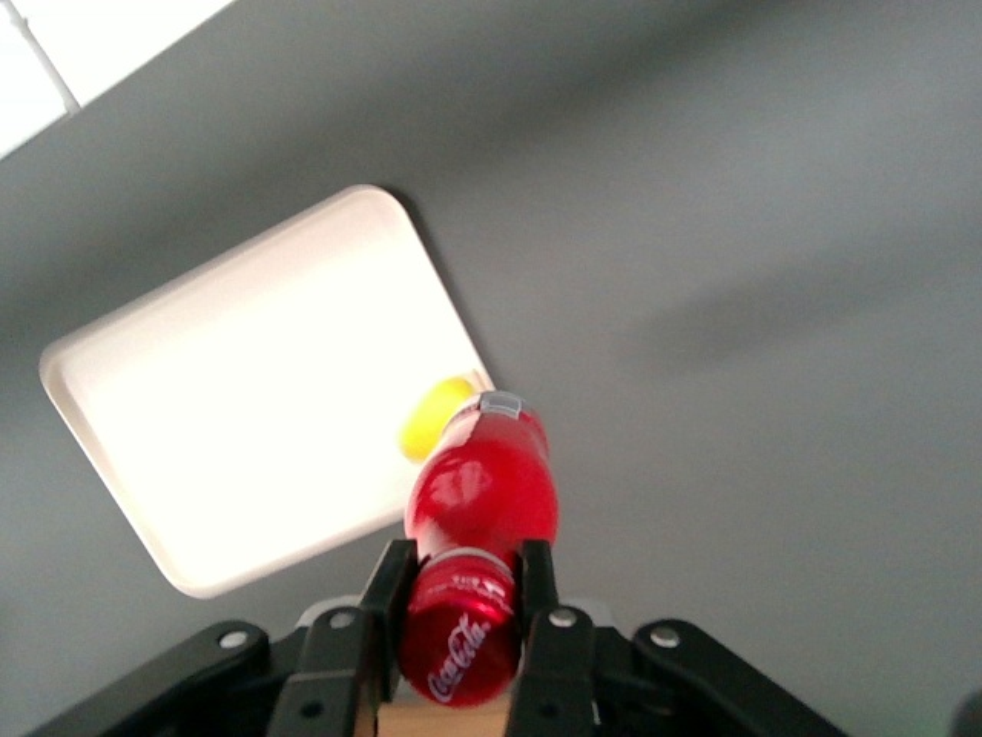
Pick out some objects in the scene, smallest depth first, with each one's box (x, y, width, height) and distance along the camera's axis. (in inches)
- yellow object: [399, 376, 78, 86]; 18.7 in
- white tray: [41, 187, 450, 410]; 19.9 in

